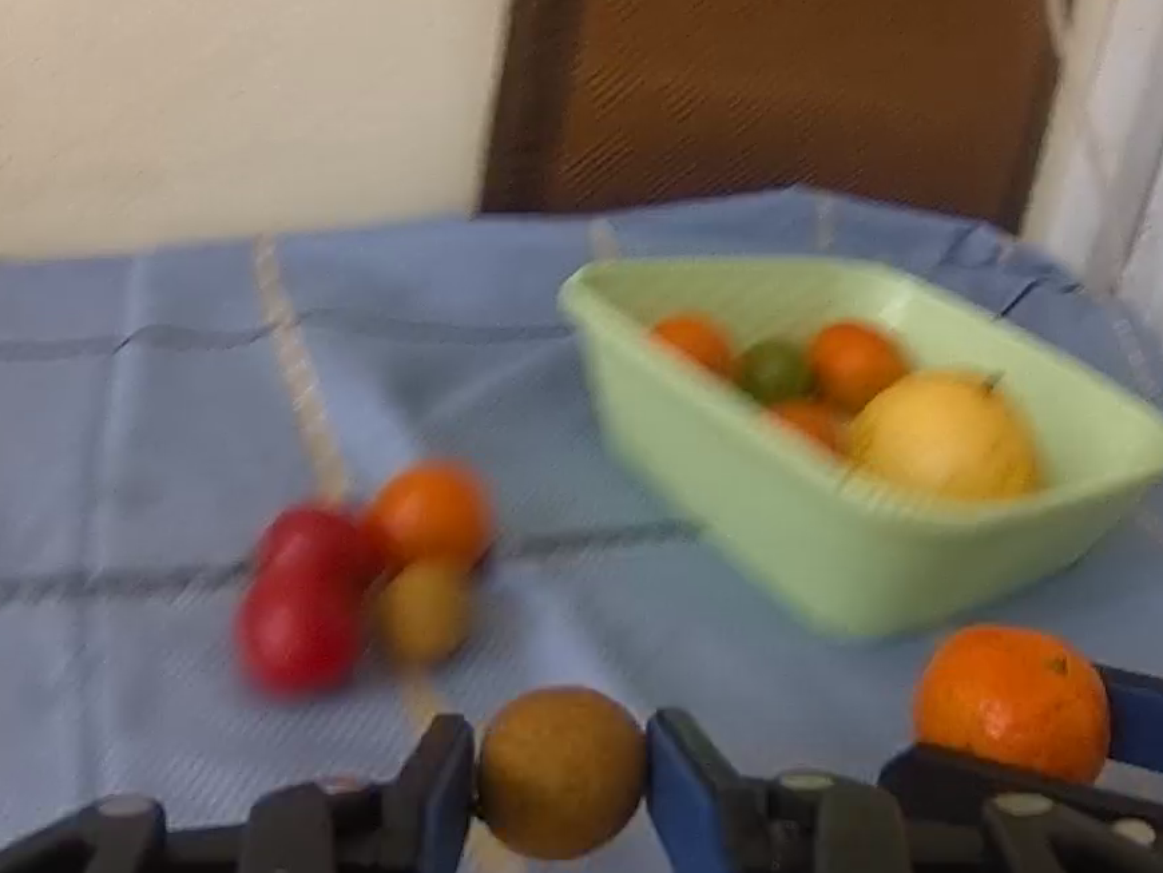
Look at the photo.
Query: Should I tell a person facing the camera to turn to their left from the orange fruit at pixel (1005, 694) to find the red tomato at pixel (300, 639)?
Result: No.
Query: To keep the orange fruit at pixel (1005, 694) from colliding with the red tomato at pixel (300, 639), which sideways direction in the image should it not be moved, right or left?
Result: Left.
